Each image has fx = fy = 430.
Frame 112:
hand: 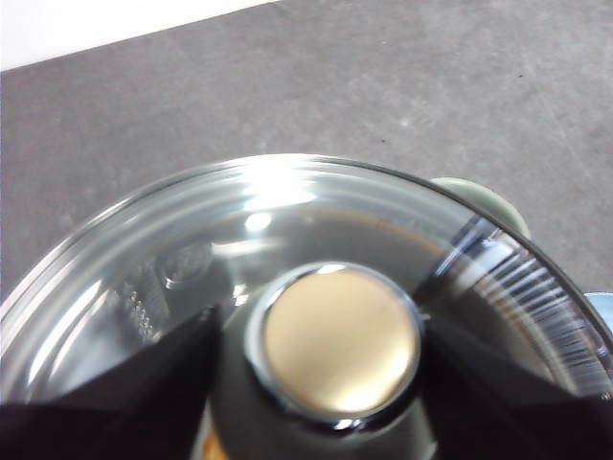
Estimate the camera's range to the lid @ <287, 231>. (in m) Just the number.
0.225
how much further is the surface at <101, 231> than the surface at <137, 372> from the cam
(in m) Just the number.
0.108
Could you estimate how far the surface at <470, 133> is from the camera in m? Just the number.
0.465
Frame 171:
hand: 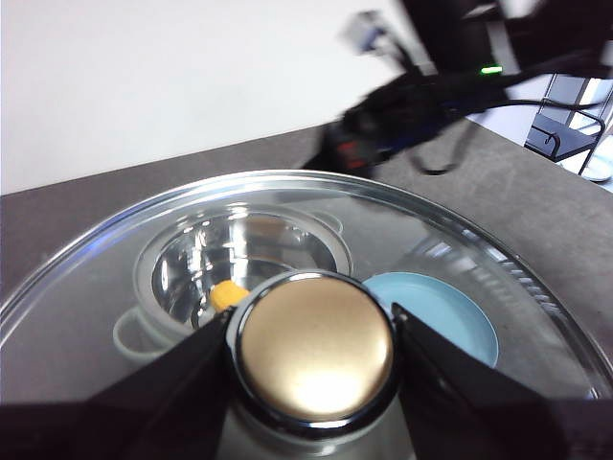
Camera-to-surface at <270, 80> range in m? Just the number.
0.955
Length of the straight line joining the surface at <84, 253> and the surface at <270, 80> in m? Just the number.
0.774
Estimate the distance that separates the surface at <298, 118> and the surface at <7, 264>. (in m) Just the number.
0.671
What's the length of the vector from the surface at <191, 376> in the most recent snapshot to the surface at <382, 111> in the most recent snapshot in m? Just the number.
0.351
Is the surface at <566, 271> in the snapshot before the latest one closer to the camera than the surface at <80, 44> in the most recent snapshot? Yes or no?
yes
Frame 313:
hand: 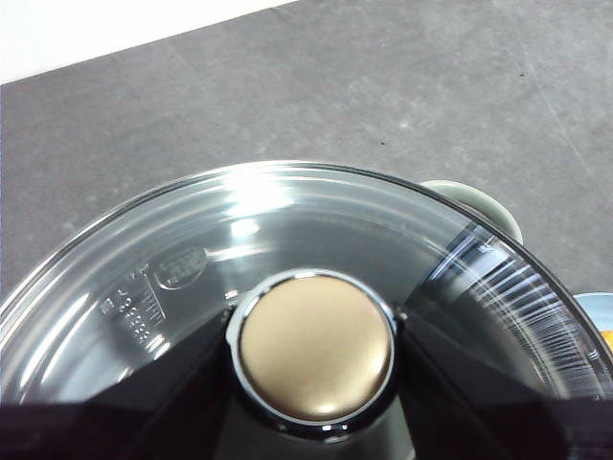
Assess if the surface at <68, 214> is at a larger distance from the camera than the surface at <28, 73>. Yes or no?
no
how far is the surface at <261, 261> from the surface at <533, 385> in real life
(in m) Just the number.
0.136
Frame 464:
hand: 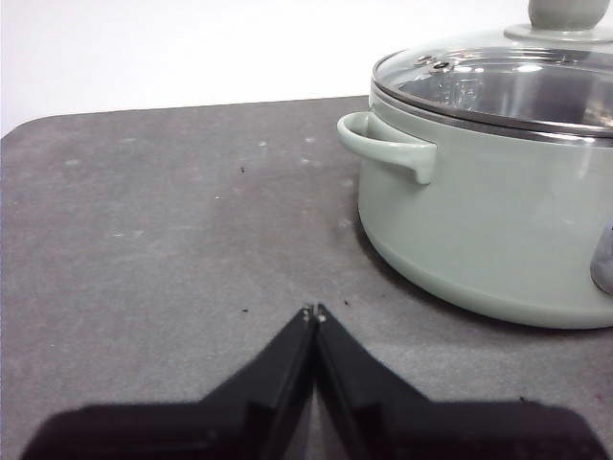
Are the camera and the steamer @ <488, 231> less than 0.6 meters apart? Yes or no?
yes
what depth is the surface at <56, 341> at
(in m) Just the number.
0.289
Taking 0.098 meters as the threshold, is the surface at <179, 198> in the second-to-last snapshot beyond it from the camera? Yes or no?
yes
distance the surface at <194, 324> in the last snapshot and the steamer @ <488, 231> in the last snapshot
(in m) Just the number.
0.199
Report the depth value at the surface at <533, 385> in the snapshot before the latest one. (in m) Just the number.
0.190
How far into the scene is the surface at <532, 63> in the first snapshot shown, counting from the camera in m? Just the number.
0.554
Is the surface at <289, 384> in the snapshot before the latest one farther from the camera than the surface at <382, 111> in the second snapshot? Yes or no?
no
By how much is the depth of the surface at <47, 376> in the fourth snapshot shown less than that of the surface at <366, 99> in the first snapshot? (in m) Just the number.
0.225
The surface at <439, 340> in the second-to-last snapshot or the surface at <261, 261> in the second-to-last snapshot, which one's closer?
surface at <439, 340> in the second-to-last snapshot
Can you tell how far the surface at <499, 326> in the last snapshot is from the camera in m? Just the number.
0.290
